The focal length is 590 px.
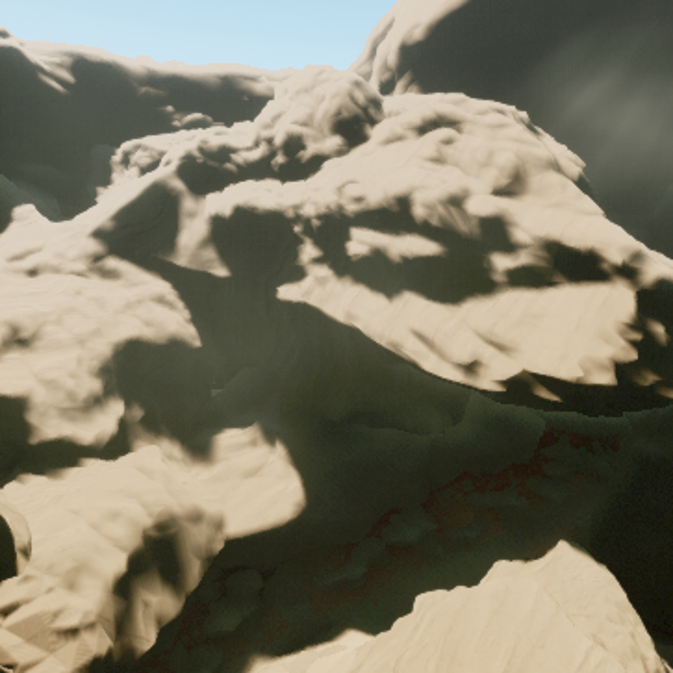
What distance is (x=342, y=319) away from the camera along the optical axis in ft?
108

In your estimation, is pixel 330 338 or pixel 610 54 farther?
pixel 610 54

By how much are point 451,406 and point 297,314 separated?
35.2 ft

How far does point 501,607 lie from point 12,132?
55685 mm

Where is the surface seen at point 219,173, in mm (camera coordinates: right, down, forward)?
(-8896, -12373, 43307)

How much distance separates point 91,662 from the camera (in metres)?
19.7

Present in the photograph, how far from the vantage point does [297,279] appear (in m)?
36.2

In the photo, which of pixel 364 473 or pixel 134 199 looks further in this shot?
pixel 134 199

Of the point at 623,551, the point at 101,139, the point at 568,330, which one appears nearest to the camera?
the point at 568,330

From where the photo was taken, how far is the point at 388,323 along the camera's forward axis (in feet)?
100

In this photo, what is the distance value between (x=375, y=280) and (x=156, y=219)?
17.2 metres

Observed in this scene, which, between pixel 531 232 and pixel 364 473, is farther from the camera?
pixel 364 473

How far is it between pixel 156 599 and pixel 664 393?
22223 mm

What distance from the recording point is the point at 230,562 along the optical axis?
2939 cm

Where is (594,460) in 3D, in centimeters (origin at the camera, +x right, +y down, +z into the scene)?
(2115, 1011, 5249)

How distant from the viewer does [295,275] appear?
36610mm

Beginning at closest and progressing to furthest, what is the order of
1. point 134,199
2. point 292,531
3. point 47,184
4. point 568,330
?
point 568,330 < point 292,531 < point 134,199 < point 47,184

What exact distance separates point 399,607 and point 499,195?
2264 cm

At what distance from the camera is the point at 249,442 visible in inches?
1313

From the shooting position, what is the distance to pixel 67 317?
104 ft

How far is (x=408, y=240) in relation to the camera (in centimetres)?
3241

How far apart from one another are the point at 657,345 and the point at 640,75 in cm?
5518

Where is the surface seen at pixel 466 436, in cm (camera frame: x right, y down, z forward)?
(856, 660, 4167)
